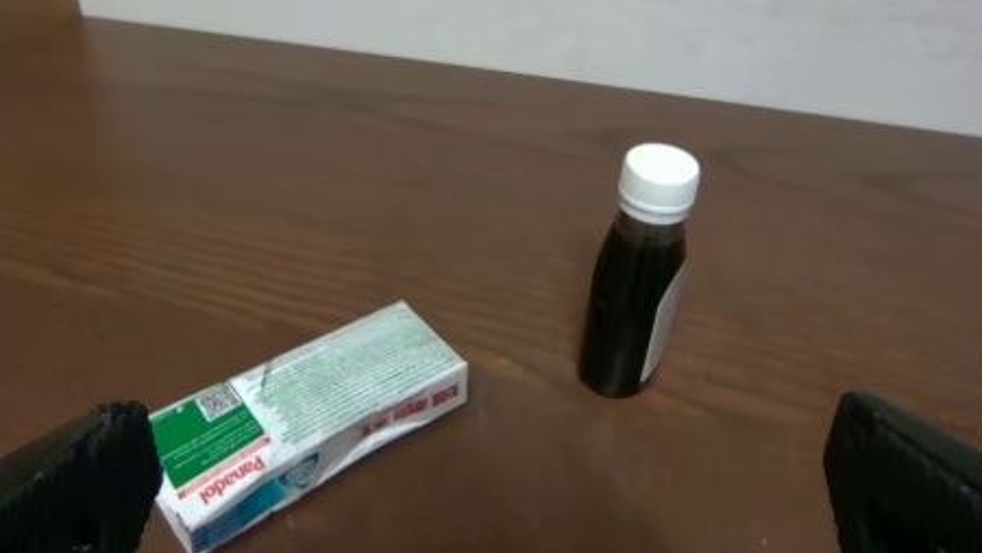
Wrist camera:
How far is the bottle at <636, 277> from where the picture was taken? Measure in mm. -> about 287 mm
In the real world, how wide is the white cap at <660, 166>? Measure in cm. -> about 2.9 cm
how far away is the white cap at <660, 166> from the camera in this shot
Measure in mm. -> about 272 mm
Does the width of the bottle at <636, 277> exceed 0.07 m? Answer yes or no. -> no
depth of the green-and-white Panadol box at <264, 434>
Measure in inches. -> about 10.1 in
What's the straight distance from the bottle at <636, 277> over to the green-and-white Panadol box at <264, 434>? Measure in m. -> about 0.155 m
